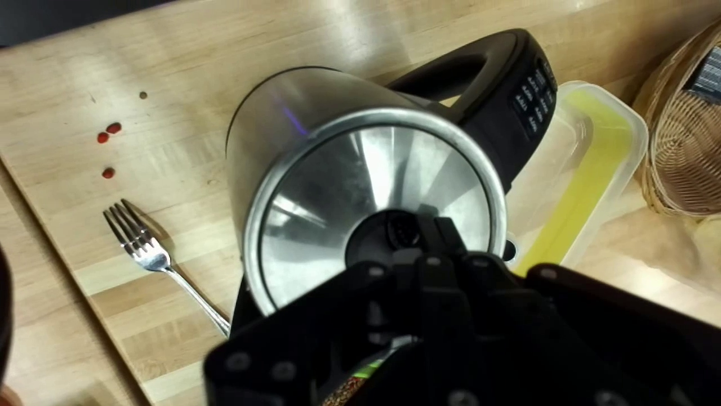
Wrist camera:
As the crow flies, pixel [187, 71] to the fork at [152, 254] is 158mm.
Comparing how far pixel [213, 383] and the fork at [152, 254] are from the camera, the farther is the fork at [152, 254].
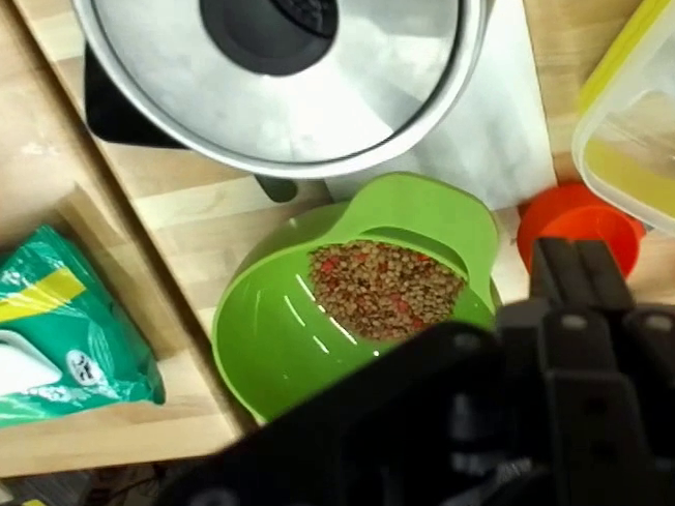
As the crow flies, the green bowl at [267, 351] to pixel [450, 363] is 423mm.
Comparing how far pixel [479, 231] and pixel [84, 328] are from the camera, the farther is pixel [84, 328].
